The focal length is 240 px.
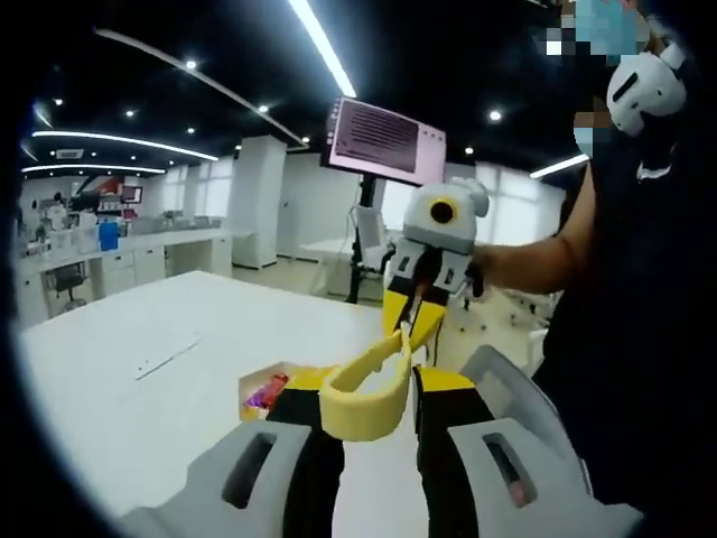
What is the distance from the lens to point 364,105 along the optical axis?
85.3 centimetres

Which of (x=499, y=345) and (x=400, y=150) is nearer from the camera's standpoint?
(x=400, y=150)

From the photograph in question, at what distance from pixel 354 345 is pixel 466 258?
0.464 metres

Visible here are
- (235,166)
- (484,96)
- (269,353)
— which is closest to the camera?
(269,353)

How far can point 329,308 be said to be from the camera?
85.4 centimetres

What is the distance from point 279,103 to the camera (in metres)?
2.875

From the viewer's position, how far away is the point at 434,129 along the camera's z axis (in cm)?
102.5

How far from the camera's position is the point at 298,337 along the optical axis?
0.613 meters

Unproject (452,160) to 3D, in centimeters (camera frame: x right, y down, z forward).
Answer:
(156.2, -214.7, 434.5)

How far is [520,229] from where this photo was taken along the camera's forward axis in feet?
14.003

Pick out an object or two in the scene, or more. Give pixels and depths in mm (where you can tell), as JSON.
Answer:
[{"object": "container", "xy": [269, 387], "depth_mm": 367}, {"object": "white table", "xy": [168, 370]}]

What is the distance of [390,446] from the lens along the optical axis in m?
0.294

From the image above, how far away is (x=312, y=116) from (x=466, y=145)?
292.1cm

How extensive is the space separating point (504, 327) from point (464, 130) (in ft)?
10.493

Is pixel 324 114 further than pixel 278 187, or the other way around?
pixel 278 187

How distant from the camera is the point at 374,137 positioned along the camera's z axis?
0.899 m

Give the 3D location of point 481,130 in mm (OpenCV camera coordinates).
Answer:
(1775, -2274, 3235)

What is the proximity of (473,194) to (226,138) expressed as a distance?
567.1 cm
